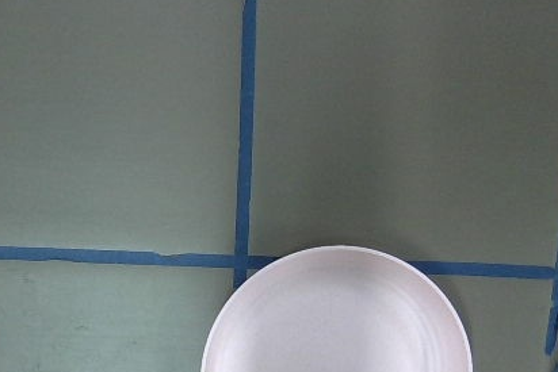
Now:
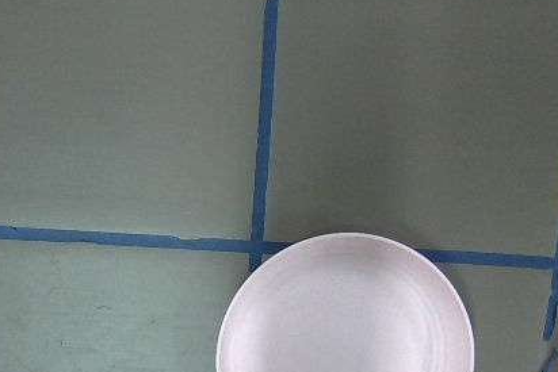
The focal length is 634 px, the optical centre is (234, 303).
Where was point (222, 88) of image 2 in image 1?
[201, 96]
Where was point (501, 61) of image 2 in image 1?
[494, 62]
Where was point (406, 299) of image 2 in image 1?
[400, 314]
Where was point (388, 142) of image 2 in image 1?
[376, 149]
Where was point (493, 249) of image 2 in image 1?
[490, 260]
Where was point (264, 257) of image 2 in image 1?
[249, 272]
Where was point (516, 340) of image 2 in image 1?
[517, 354]
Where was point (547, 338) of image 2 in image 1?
[549, 352]
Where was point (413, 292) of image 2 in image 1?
[407, 307]
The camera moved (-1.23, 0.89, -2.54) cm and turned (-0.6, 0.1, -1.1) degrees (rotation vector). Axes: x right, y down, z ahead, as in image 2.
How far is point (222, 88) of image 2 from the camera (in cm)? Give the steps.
Same point in image 1: (201, 96)
Lens distortion: small
With the camera's turn undone = (201, 96) rotated by (0.6, -0.1, 1.1) degrees = (204, 88)
Shift in x = 204 - 222 = -18 px
Pixels from centre = 204 - 234 = -30 px
Depth = (focal length · move right - pixels from centre · move ahead) / shift = (634 · (-1.23) - (-30) · (-2.54)) / (-18) = (-779.82 - 76.2) / (-18) = -856.02 / (-18) = 47.6 cm
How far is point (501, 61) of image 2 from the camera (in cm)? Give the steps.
Same point in image 1: (494, 62)
Lens distortion: small
With the camera's turn undone = (494, 62) rotated by (0.6, -0.1, 1.1) degrees = (498, 60)
Shift in x = 498 - 501 = -3 px, too small to triangulate
Depth ≈ 47.4 cm
